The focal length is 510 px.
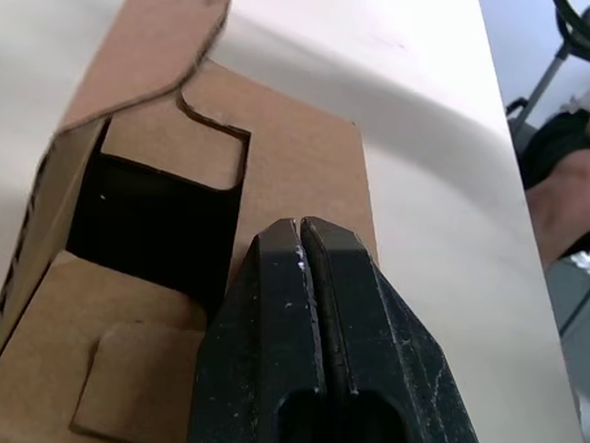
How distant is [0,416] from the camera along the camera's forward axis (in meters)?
0.073

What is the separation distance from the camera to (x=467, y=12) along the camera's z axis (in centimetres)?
55.4

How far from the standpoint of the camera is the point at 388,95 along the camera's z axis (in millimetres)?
360

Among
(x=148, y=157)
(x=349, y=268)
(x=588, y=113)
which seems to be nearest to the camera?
(x=349, y=268)

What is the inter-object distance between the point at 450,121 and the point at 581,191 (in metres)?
0.681

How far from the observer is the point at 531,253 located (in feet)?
0.978

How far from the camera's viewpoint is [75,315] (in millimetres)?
89

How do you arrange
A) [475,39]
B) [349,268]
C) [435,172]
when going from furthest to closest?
[475,39]
[435,172]
[349,268]

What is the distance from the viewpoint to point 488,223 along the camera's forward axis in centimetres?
30.3

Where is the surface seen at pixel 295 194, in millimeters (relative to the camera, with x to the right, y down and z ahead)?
(0, -6, 123)

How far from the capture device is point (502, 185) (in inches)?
13.13

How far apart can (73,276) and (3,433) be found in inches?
1.16

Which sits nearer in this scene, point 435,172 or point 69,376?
point 69,376

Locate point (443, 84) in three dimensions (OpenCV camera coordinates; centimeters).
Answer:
(11.4, -10.6, 40.1)

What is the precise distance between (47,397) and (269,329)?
42 millimetres

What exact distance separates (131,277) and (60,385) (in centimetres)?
2.5

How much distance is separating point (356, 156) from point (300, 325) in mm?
87

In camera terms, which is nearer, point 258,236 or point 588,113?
point 258,236

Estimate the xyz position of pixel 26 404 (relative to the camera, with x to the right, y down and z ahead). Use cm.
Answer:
(-4.1, 2.8, 7.6)

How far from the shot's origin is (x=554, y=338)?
10.27 inches

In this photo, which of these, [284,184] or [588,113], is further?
[588,113]

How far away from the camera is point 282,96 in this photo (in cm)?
14.8
